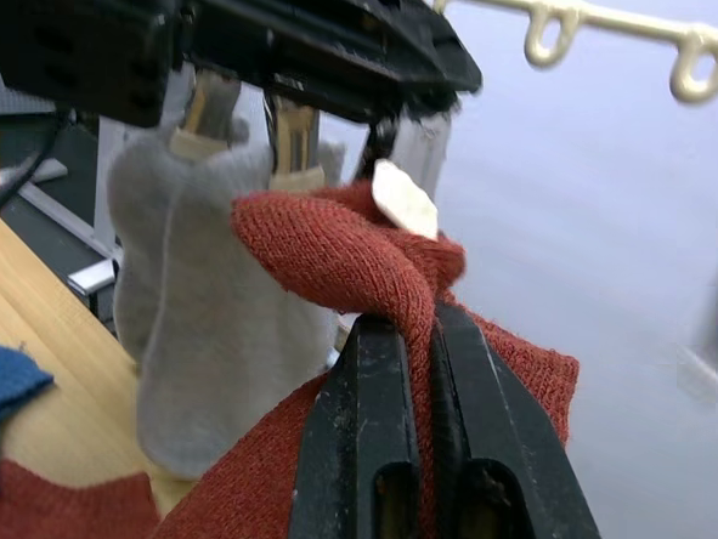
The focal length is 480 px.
From the look of it, the rust red sock at 340,249 is 8.5 cm from the camera.
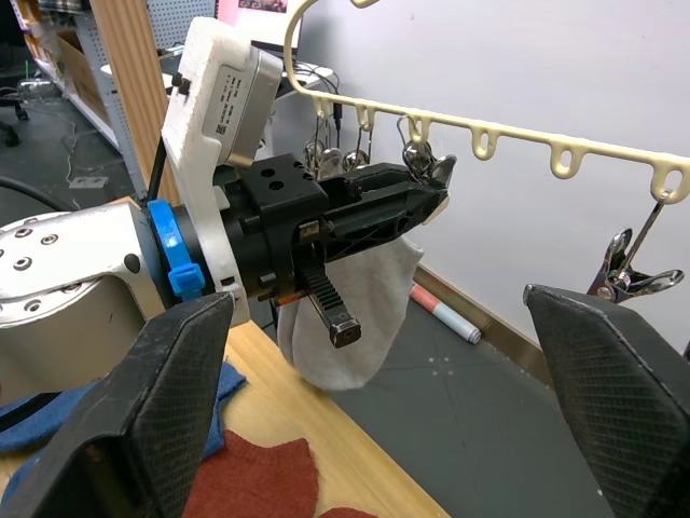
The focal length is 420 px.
From the look of it, the point at 470,323 is 124.4 cm from the camera.
